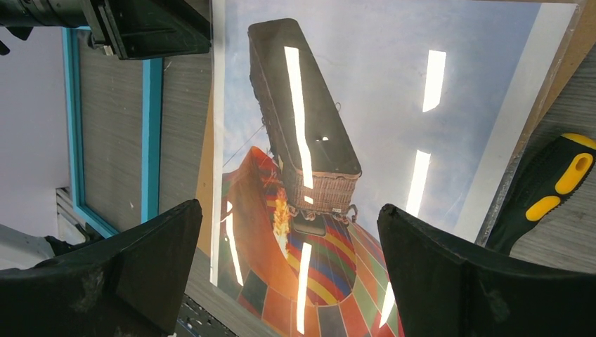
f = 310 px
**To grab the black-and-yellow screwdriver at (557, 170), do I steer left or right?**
right

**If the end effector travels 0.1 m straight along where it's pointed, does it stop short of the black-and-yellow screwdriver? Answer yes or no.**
no

